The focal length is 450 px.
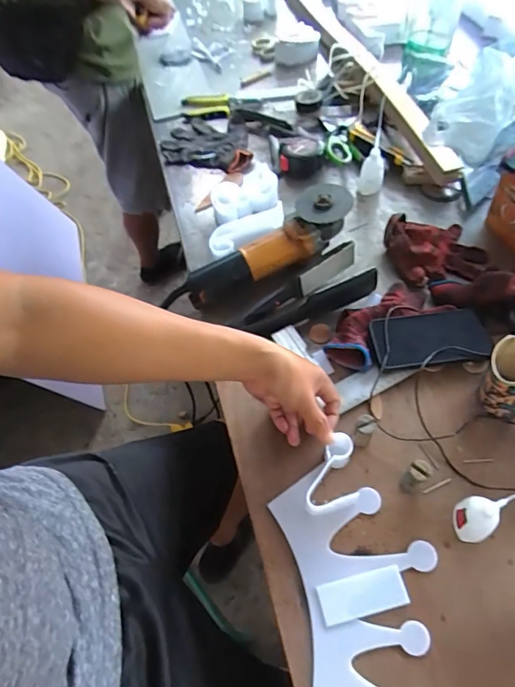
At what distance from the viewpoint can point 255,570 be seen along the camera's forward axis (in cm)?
115.7

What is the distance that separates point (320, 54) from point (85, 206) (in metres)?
1.147

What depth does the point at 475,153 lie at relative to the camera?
2.175 feet

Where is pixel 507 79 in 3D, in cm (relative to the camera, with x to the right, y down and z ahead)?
(32.5, -34.1, 59.0)

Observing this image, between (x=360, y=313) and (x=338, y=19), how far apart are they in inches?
34.82

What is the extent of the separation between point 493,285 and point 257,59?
2.546 ft

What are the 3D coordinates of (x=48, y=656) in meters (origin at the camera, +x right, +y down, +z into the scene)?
(-0.159, 0.238, 0.341)

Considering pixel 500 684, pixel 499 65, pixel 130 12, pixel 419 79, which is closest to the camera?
pixel 500 684

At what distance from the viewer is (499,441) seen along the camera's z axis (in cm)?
54.8

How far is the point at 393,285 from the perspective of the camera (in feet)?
2.273

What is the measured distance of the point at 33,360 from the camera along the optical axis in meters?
0.396

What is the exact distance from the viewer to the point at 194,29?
1.102 m

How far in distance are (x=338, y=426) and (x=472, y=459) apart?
170mm

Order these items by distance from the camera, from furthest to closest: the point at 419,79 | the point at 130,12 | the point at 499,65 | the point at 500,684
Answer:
the point at 130,12 > the point at 419,79 > the point at 499,65 > the point at 500,684

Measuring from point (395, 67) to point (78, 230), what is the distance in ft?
4.221

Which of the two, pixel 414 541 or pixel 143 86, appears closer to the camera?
pixel 414 541

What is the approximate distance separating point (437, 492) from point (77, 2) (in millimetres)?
1028

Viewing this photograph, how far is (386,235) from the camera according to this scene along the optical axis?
0.740 metres

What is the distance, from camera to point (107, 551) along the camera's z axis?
46.5 cm

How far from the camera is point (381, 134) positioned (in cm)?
87.6

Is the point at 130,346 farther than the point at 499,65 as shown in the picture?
No

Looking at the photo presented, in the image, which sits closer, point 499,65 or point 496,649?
point 496,649

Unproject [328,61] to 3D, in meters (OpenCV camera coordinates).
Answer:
(0.159, -0.623, 1.030)
